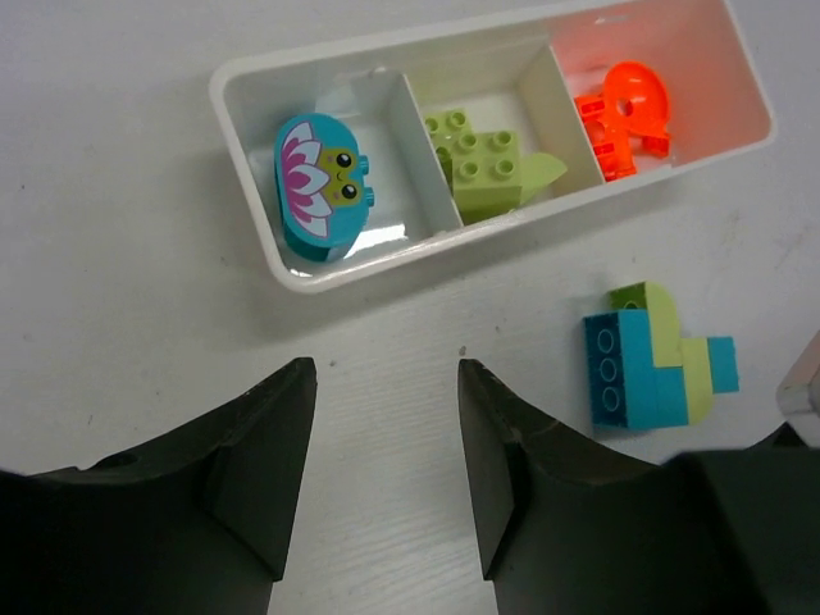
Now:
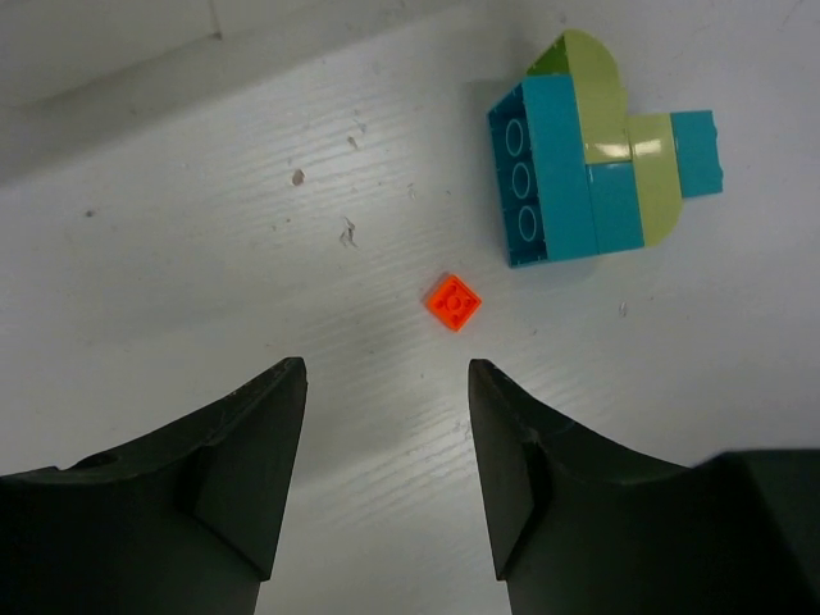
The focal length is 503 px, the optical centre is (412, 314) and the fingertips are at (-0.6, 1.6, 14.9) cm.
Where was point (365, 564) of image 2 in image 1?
out of view
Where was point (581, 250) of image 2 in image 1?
[648, 423]
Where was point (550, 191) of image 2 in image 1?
[632, 380]
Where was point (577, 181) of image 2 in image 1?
[648, 375]
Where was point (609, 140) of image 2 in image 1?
[669, 351]
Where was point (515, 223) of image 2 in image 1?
[599, 397]
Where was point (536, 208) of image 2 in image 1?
[619, 389]
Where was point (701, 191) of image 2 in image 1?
[725, 389]
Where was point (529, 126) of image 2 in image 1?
[621, 337]
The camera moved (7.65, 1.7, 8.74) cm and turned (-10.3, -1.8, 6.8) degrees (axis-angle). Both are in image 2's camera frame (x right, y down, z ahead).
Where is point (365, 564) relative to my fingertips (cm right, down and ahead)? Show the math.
In image 1: out of view, so can't triangulate
Depth by eye ≈ 18.8 cm
Right of the camera = (x − centre x) × depth / focal length = (365 − 412) × 18.8 / 503 = -1.8 cm
Down from the camera = (y − centre y) × depth / focal length = (564 − 314) × 18.8 / 503 = 9.3 cm
From the fingertips = (right, down, depth) − fingertips = (-1.8, 9.3, 18.8) − (-0.6, 1.6, 14.9) = (-1.2, 7.7, 3.9) cm
Between the fingers? no
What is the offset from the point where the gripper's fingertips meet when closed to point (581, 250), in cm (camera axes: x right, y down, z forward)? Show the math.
In image 1: (648, 423)
Lens distortion: small
Without the rotation = (648, 423) rotated by (10.3, 1.8, -6.8) degrees = (669, 303)
Parallax in x = 669 − 581 = 88 px
Pixels from centre = 669 − 412 = 257 px
Depth = (focal length × move right − pixels from centre × move ahead) / parallax = (503 × 7.65 − 257 × 8.74) / 88 = (3847.95 − 2246.18) / 88 = 1601.77 / 88 = 18.2 cm
Right of the camera = (x − centre x) × depth / focal length = (581 − 412) × 18.2 / 503 = 6.1 cm
Down from the camera = (y − centre y) × depth / focal length = (250 − 314) × 18.2 / 503 = -2.3 cm
From the fingertips = (right, down, depth) − fingertips = (6.1, -2.3, 18.2) − (-0.6, 1.6, 14.9) = (6.7, -3.9, 3.3) cm
Between the fingers? no
